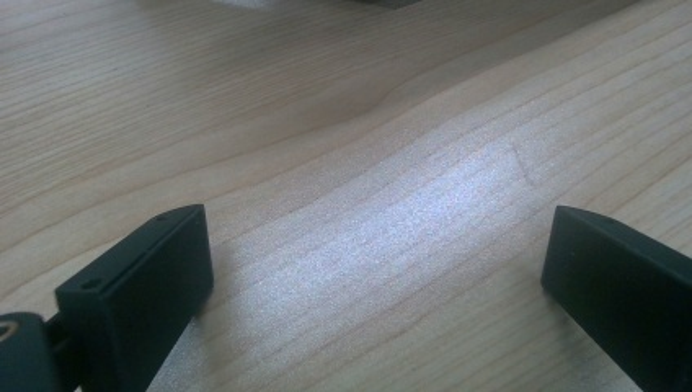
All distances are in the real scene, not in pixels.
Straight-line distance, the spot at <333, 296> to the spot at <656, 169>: 13.0 centimetres.
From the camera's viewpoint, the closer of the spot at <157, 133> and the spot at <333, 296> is the spot at <333, 296>.
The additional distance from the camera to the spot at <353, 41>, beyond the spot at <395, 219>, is 4.5 centimetres.
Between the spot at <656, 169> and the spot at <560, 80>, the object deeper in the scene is the spot at <560, 80>.
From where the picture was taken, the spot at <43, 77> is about 16.0 centimetres away.
